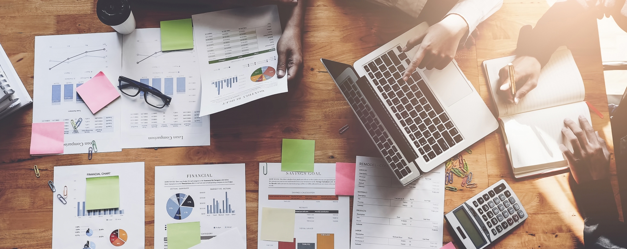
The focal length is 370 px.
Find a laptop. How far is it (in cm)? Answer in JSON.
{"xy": [413, 107], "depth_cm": 86.6}
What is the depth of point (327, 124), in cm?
89.9
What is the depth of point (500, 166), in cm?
89.5
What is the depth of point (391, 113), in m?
0.87
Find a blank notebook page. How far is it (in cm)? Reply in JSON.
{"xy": [547, 88], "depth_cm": 88.8}
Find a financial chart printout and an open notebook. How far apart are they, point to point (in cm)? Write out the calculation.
Financial chart printout: at (64, 83), depth ~ 90.6 cm
Open notebook: at (540, 113), depth ~ 89.0 cm
Offset across the image ~ 114.3 cm
Depth offset = 90.6 - 89.0 = 1.6 cm
Distance = sqrt(offset across the image**2 + depth offset**2) = sqrt(114.3**2 + 1.6**2) = 114.3 cm
